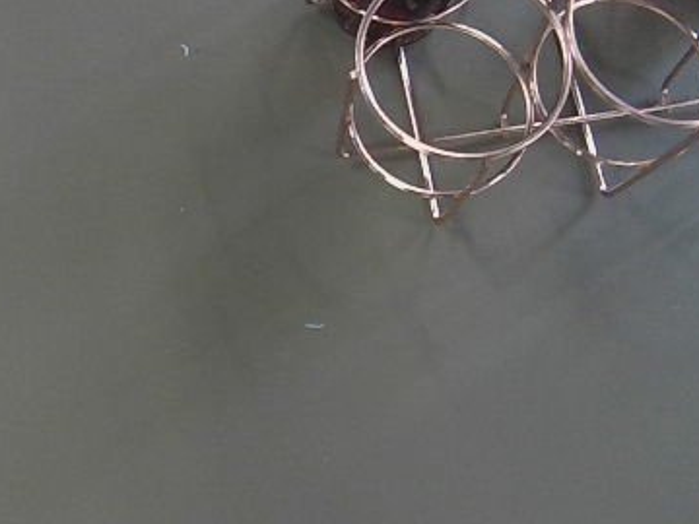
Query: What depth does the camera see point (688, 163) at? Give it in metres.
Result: 0.482 metres
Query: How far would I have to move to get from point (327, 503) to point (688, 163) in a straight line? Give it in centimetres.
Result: 25.5 centimetres
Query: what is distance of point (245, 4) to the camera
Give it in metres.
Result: 0.480 metres
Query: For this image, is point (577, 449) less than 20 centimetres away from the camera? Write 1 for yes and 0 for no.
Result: 0
